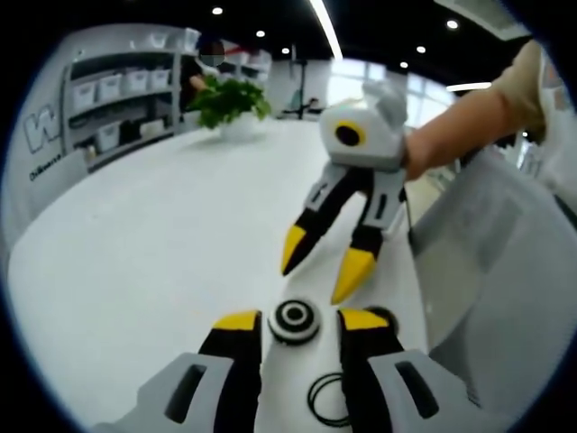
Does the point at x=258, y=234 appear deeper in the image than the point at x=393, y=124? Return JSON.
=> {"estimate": true}
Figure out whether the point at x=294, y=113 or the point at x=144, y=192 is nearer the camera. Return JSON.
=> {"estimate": "point at x=144, y=192"}
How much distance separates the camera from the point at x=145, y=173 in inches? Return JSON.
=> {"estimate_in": 17.1}
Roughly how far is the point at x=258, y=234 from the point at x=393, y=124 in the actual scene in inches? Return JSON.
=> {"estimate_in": 8.0}
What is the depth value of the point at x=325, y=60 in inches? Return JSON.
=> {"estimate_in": 133.6}
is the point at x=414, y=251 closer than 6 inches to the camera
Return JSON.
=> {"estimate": false}
